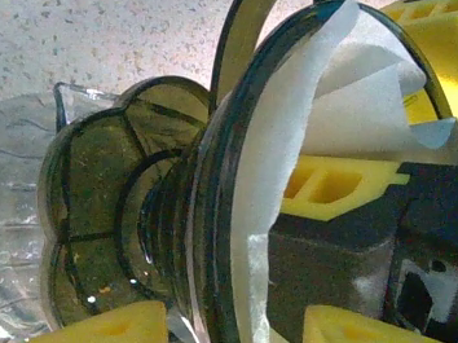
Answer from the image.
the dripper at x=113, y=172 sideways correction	1.4 inches left.
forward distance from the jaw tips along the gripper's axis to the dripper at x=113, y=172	2.4 inches.
